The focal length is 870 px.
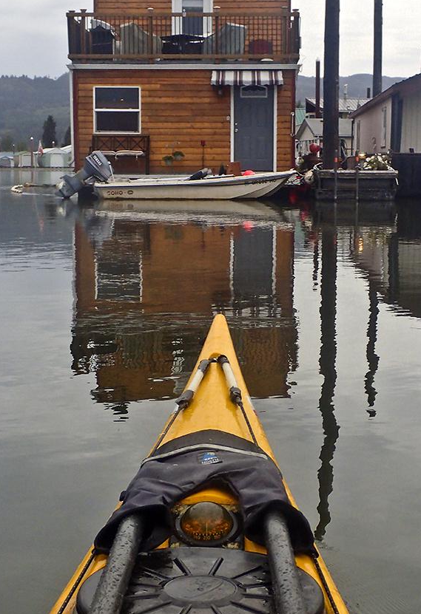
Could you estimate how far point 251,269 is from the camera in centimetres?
1057

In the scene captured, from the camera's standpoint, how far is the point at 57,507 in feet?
12.0

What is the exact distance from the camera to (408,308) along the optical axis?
8137 mm

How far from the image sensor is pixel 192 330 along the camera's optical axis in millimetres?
6987

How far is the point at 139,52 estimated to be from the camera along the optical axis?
81.7 feet

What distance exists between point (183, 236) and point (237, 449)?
36.9 feet

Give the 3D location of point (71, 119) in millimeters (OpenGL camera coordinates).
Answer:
(-4061, 5488, -25472)

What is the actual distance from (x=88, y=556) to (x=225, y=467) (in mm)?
600

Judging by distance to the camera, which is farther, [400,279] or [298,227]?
[298,227]

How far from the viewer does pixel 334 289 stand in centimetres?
922

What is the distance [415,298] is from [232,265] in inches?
112

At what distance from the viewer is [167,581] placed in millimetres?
2335

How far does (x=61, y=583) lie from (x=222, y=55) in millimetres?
23408

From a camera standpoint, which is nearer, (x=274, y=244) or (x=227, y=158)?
(x=274, y=244)

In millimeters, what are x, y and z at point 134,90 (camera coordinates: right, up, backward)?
(-2203, 6268, -25199)

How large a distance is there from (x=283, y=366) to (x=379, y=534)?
8.62 feet

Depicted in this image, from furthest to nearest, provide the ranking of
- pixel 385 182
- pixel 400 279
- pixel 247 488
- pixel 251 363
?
1. pixel 385 182
2. pixel 400 279
3. pixel 251 363
4. pixel 247 488

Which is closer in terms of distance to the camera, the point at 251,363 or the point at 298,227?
the point at 251,363

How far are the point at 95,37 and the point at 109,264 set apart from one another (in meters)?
15.8

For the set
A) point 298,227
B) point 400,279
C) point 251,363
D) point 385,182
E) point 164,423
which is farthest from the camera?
point 385,182

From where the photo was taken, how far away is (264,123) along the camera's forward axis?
83.6 feet

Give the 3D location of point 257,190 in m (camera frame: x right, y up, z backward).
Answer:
(1.29, 3.17, -23.74)

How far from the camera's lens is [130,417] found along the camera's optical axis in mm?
4840
